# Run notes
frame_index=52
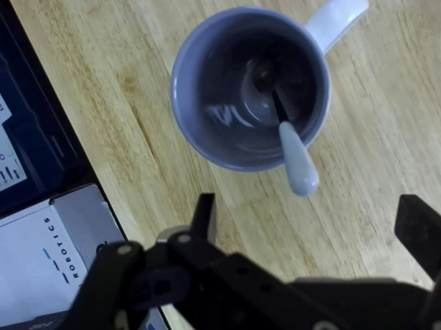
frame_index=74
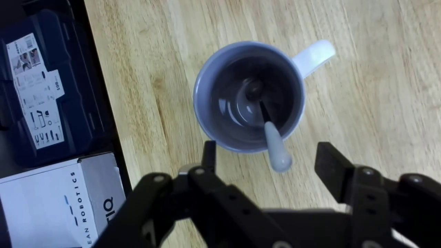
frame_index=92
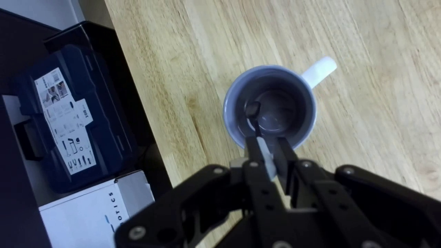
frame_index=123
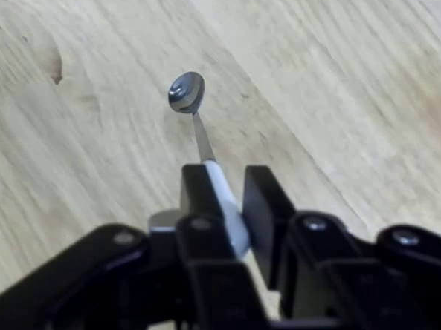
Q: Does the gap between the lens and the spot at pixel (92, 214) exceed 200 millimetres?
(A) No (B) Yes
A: (B)
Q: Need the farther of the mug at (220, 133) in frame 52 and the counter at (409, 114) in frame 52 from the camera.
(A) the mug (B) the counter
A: (B)
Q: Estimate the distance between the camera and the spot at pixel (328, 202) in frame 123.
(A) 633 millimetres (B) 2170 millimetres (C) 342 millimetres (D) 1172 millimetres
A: (C)
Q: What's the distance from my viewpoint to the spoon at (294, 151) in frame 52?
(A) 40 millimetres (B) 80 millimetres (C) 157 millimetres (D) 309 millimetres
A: (C)
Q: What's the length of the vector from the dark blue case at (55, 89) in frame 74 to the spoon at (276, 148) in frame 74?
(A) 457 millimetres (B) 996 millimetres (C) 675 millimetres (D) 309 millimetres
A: (C)
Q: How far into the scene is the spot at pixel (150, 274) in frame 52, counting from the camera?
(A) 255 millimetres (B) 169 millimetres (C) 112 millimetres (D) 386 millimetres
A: (C)
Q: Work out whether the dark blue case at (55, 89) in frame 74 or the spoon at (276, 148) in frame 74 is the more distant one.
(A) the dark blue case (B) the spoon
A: (A)
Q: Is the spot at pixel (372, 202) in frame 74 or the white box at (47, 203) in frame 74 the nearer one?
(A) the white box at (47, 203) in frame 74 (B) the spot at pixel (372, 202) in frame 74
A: (B)
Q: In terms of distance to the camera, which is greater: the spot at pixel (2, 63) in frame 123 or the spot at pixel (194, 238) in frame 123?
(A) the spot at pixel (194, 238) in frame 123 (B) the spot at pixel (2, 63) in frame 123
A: (B)
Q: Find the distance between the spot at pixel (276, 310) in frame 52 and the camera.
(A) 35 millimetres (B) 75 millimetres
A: (B)
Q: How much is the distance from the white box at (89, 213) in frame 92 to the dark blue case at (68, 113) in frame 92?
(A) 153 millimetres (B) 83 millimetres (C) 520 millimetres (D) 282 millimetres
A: (D)
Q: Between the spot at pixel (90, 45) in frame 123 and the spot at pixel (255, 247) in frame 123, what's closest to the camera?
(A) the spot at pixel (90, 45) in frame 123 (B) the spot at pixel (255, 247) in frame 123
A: (B)
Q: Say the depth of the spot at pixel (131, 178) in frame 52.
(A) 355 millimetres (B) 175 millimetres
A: (A)
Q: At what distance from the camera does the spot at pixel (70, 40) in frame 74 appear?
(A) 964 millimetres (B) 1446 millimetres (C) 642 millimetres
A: (C)
